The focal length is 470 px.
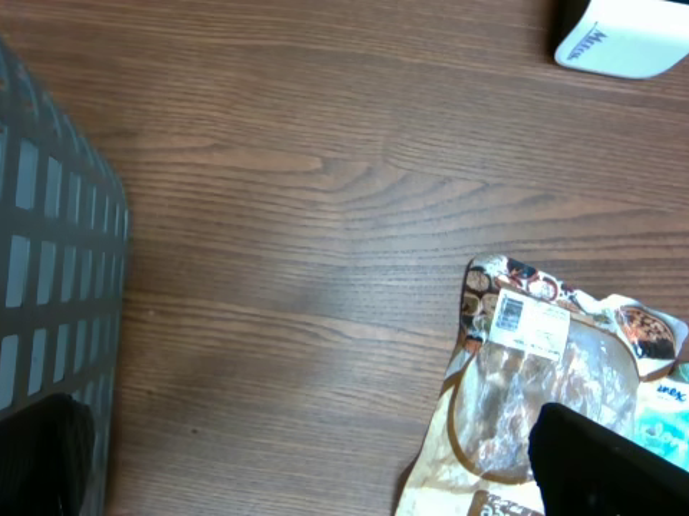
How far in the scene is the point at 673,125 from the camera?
1.309ft

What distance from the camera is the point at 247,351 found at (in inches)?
13.78

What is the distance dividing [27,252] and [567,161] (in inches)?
14.90

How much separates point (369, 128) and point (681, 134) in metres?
0.26

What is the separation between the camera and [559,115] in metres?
0.39

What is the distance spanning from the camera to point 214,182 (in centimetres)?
35.5

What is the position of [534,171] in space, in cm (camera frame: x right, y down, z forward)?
(15.1, -6.9, 38.4)

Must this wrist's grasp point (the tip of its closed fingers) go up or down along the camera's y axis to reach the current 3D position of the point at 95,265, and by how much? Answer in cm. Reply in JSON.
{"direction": "up", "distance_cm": 3.0}

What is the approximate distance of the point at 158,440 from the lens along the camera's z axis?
1.112ft

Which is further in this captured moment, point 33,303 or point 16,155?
point 33,303

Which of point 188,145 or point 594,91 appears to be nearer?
point 188,145

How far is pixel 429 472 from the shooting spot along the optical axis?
1.135ft

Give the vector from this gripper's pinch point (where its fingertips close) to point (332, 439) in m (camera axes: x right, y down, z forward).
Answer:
(-0.001, 0.104, 0.258)

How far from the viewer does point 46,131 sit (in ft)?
0.57

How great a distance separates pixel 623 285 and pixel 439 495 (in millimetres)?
218

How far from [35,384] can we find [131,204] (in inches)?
7.71

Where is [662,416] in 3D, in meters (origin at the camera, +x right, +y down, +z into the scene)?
(0.225, 0.113, 0.346)

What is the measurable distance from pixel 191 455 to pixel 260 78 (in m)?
0.30

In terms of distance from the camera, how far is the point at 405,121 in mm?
375

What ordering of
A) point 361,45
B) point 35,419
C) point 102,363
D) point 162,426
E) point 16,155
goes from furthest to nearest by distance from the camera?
point 361,45 > point 162,426 > point 102,363 > point 16,155 > point 35,419

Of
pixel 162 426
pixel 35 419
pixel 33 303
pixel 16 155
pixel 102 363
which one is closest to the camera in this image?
pixel 35 419

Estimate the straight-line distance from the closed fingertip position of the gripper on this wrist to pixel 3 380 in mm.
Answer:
123

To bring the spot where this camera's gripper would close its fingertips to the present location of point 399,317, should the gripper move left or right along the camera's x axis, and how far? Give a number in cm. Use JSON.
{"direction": "right", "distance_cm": 5.0}

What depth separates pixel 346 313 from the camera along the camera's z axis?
0.36m

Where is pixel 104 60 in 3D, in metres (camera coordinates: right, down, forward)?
(-0.189, -0.155, 0.351)

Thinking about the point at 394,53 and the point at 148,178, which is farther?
the point at 394,53

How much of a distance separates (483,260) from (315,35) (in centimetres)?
22.2
